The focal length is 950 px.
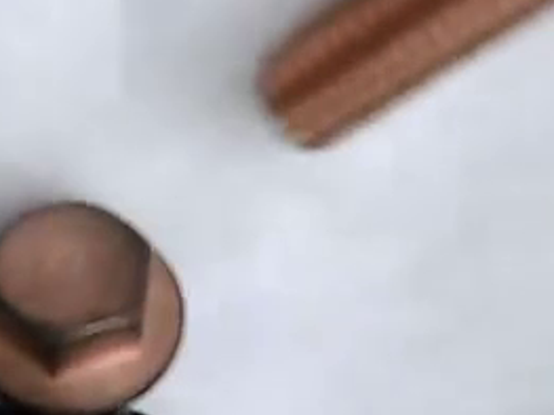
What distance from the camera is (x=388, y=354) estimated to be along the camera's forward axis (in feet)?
0.423

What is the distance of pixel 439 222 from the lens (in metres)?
0.111

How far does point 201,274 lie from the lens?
4.28 inches

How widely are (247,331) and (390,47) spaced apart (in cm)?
4.9

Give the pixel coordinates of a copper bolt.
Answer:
(70, 310)

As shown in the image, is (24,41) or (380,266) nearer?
(24,41)

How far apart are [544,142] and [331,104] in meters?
0.033

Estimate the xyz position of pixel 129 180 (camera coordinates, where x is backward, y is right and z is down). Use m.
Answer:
(-0.095, -0.015, -0.003)

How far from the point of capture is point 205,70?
0.088 m

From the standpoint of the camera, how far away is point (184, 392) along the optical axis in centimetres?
12.5

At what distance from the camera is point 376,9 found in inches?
3.16

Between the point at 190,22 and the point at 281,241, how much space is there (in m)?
0.032

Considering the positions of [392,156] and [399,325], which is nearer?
[392,156]

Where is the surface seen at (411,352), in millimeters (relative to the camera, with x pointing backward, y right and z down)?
(-130, 18, 19)

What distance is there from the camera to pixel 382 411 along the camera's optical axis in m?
0.139

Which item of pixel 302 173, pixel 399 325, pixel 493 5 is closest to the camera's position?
pixel 493 5

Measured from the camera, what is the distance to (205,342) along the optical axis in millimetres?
118
